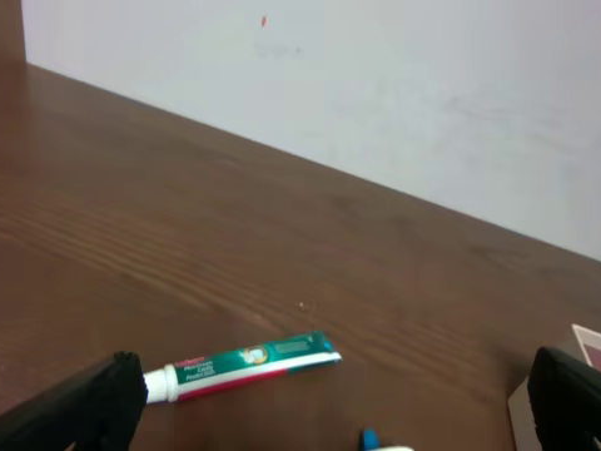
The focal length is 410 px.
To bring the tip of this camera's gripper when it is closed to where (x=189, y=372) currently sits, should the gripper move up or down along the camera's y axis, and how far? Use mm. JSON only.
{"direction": "down", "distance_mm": 57}

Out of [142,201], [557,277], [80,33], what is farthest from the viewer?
[80,33]

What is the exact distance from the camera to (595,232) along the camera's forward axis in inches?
22.38

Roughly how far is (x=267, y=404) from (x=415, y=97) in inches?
16.79

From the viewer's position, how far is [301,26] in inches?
20.52

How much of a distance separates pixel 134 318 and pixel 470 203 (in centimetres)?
48.1

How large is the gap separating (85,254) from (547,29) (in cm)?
54.6

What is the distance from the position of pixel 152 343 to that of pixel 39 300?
8.6cm

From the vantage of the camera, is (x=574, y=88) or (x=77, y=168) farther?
(x=574, y=88)

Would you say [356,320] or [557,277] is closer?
[356,320]

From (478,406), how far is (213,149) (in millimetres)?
435

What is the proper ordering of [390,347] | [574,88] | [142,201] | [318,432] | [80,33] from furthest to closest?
1. [80,33]
2. [574,88]
3. [142,201]
4. [390,347]
5. [318,432]

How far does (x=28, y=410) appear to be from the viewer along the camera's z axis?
2.62 inches

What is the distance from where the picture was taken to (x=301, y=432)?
0.850 ft

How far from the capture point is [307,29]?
1.709 feet

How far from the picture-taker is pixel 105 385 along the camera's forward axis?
8.1 centimetres

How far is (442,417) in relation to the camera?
0.29 m

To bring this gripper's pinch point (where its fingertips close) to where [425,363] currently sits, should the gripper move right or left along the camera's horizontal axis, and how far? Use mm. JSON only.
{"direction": "right", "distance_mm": 99}

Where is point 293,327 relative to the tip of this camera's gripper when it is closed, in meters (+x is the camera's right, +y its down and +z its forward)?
(-0.011, 0.049, 0.237)

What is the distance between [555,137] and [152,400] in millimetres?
551

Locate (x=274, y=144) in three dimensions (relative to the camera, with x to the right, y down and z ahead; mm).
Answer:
(-37, -121, 612)

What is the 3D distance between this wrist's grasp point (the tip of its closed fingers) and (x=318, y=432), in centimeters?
19.5

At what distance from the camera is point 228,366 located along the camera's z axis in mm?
266

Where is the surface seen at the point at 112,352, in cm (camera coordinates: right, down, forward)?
(-12.4, 8.4, 27.5)

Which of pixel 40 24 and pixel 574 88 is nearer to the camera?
pixel 574 88

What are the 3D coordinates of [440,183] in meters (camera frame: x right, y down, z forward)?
(0.205, -0.062, 0.584)

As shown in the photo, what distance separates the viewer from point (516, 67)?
0.49 m
